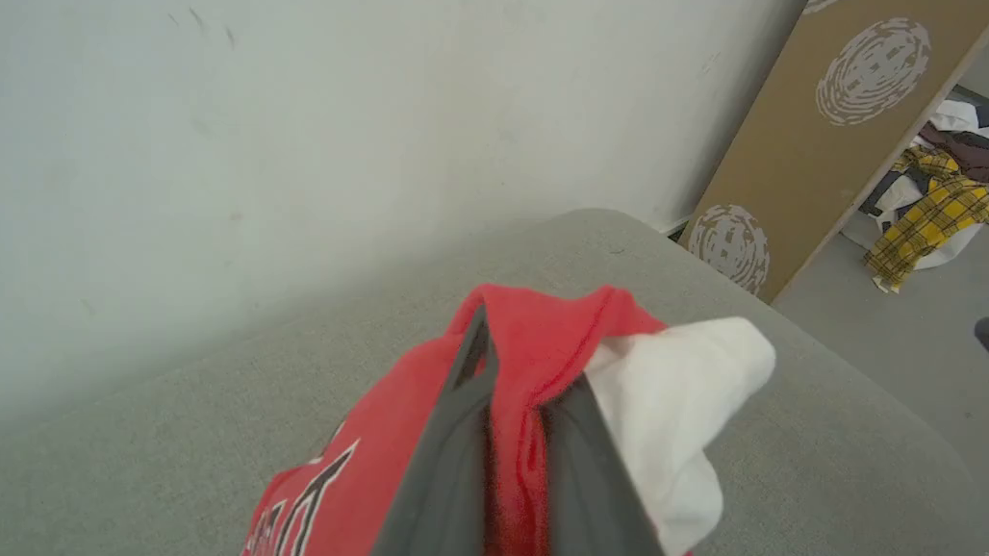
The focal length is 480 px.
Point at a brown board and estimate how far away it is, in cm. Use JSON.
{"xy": [845, 106], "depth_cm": 72.6}
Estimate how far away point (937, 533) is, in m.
0.380
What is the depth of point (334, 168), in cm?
43.2
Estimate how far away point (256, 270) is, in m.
0.449
